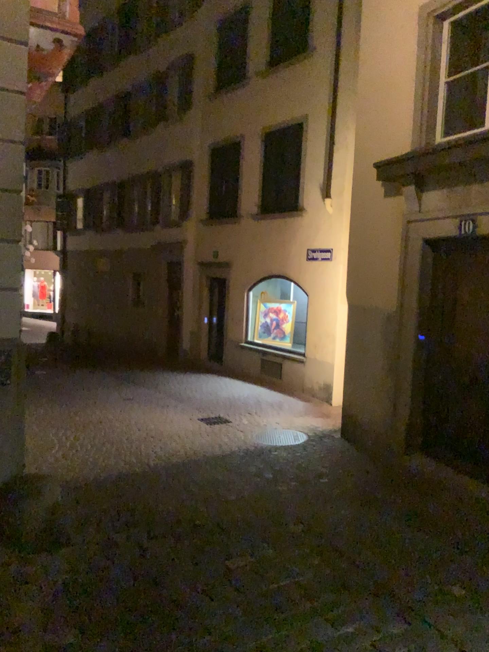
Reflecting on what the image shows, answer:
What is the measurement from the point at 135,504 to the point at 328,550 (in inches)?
63.9

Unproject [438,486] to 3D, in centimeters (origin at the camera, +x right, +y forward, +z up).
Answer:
(172, 482, -148)

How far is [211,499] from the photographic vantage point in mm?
4504

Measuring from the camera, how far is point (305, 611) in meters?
2.88

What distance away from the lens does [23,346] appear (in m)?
3.68

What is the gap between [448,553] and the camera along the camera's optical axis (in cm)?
362

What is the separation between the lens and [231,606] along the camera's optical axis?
290 cm

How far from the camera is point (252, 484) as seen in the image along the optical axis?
4.86 meters

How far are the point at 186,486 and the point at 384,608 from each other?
88.1 inches

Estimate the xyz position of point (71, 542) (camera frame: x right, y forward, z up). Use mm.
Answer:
(-1151, 3643, -1496)

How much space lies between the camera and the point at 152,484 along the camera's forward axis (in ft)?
15.8

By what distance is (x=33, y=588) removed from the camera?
302 centimetres

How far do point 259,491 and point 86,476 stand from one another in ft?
5.20

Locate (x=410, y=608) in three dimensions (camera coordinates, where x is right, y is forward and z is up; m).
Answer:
(0.90, 2.94, -1.57)

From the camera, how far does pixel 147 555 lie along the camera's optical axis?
3500 millimetres
